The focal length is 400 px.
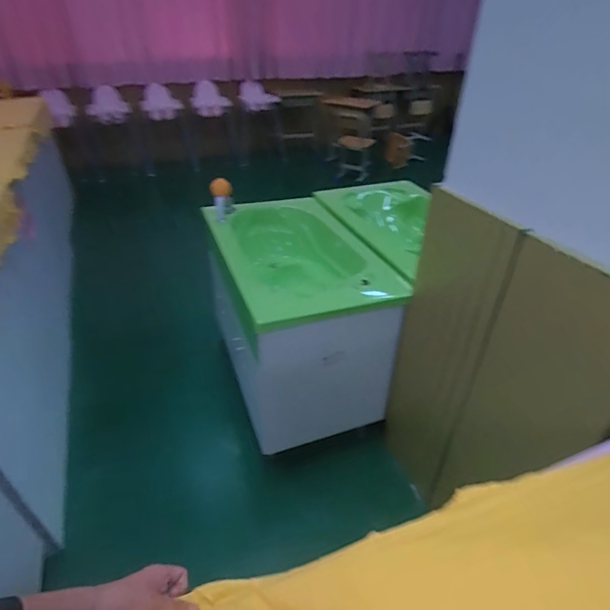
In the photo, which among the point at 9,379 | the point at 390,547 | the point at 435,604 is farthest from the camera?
the point at 9,379

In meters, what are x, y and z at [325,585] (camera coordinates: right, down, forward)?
(0.026, 0.349, 0.497)

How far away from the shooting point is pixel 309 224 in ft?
5.516

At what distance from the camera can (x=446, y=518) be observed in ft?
1.814

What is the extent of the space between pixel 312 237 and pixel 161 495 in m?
1.251

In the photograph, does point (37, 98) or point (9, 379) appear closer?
point (9, 379)

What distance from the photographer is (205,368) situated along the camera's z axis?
164.9cm

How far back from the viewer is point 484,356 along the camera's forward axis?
3.557ft

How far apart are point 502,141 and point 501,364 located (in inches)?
22.74

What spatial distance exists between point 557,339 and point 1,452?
1.824m

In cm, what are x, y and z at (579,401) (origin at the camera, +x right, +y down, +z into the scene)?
(67.7, 23.8, 98.4)

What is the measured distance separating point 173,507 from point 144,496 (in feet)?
0.421

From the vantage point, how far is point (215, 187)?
1.578 m

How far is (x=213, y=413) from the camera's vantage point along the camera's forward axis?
168.1 centimetres

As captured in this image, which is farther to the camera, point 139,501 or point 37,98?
point 37,98

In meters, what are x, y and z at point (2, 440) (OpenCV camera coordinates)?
(-1.097, 0.493, 1.446)

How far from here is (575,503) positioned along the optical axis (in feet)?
1.888

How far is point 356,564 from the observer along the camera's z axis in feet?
1.691

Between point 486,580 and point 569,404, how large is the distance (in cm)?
67.0

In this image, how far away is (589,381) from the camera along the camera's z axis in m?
0.962

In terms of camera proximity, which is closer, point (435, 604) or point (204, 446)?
point (435, 604)

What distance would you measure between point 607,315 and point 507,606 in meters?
0.688

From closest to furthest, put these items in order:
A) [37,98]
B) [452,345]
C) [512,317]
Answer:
[512,317], [452,345], [37,98]
